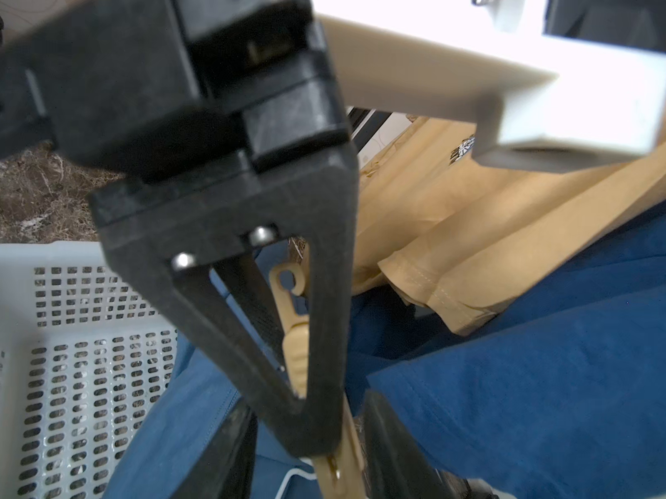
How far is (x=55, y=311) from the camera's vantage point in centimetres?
23.0

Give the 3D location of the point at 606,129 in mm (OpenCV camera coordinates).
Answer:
(62, -26, 69)

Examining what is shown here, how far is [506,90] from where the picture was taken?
0.072m

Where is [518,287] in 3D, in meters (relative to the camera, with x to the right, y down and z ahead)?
(0.110, 0.021, 0.177)

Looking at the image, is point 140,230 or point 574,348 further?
point 574,348

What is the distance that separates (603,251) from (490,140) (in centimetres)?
14.1

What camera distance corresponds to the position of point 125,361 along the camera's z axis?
285mm

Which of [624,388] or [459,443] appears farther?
[459,443]

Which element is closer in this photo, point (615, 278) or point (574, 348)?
point (574, 348)

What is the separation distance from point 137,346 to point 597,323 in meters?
0.380

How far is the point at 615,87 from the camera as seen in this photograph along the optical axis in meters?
0.069

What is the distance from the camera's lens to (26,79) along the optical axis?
0.041 m

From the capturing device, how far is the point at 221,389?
24.9 centimetres

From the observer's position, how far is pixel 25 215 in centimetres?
29.3

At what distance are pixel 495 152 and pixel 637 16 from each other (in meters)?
0.034

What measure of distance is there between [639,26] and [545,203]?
11.1cm

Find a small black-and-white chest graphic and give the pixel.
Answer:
[462, 151]

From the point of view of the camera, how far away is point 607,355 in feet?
0.369
